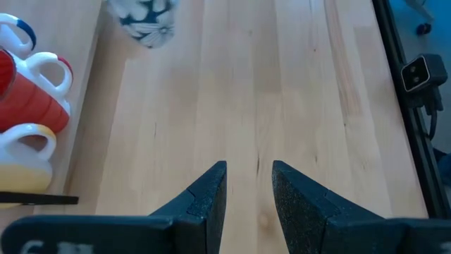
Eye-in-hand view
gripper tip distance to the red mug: 281 millimeters
